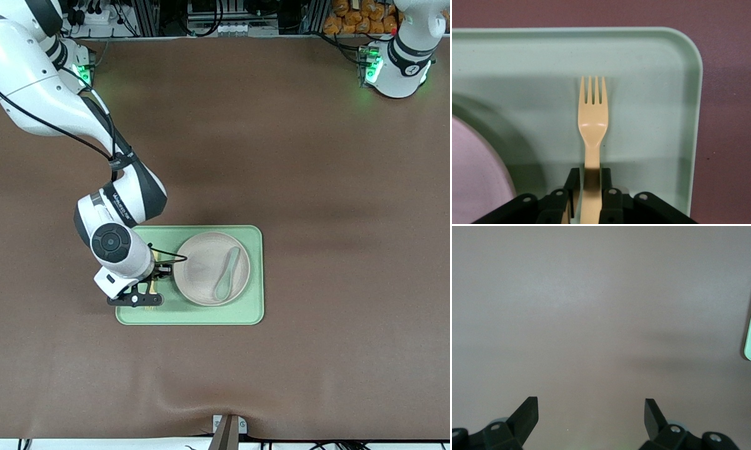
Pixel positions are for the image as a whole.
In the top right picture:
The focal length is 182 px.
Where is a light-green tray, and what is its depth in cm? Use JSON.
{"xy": [647, 70], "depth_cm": 14.9}
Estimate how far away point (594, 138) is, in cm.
15.2
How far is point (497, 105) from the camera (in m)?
0.15
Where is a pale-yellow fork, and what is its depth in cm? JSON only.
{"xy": [593, 117], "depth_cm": 15.2}
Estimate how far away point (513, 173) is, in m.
0.17
